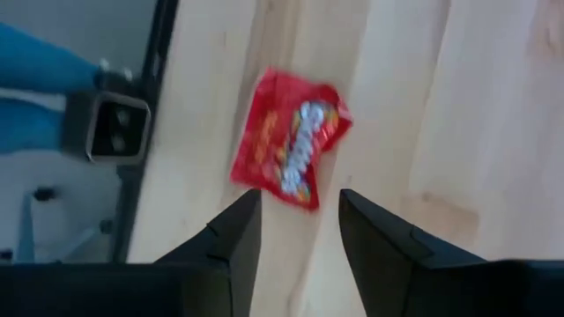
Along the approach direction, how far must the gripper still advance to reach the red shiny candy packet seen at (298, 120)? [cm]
About 8.2 centimeters.

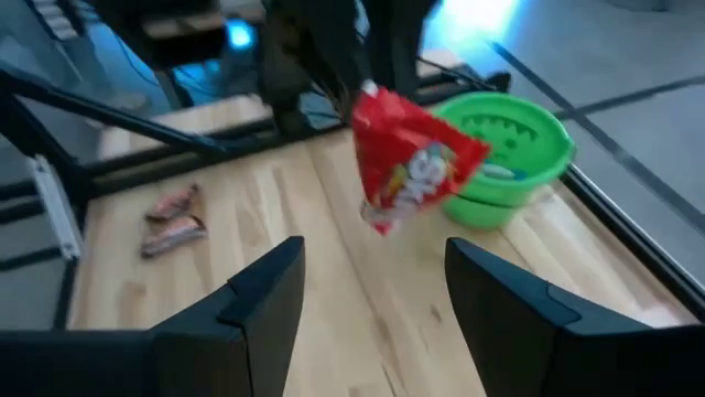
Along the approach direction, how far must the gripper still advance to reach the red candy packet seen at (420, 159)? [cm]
About 2.2 centimeters.

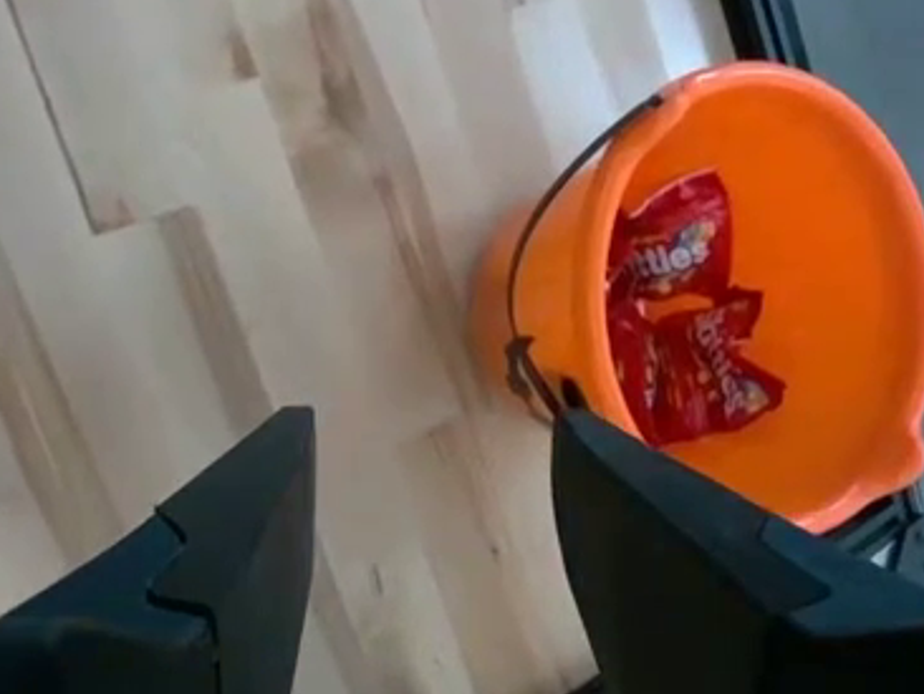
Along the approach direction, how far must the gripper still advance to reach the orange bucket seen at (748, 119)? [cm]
About 22.3 centimeters.

